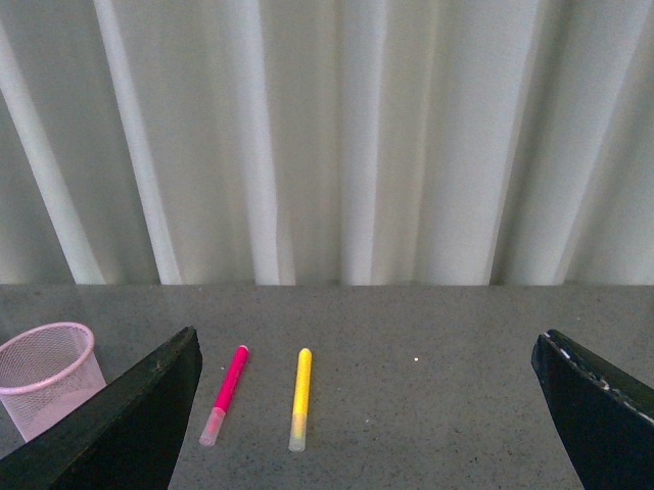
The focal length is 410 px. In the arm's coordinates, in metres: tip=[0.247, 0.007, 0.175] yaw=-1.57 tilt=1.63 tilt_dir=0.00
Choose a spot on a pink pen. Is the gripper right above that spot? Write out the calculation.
Pink pen: at (207, 439)
Where the gripper would land: below the image
Error right in the image ≈ -0.135 m
Error up in the image ≈ 0.195 m
Image right, in the arm's axes = (cos(yaw), sin(yaw)) = (cos(-1.57), sin(-1.57)) = (0.001, -1.000)
Image up, in the arm's axes = (-sin(yaw), cos(yaw)) = (1.000, 0.001)
Move = error right × image right + error up × image up = -0.135 × (0.001, -1.000) + 0.195 × (1.000, 0.001) = (0.195, 0.135) m
Target = tip + move = (0.247, 0.007) + (0.195, 0.135) = (0.442, 0.142) m
Distance to move = √(0.195² + 0.135²) = 0.237 m
Lined up (within 0.02 m)? 0.237 ≥ 0.02, so no
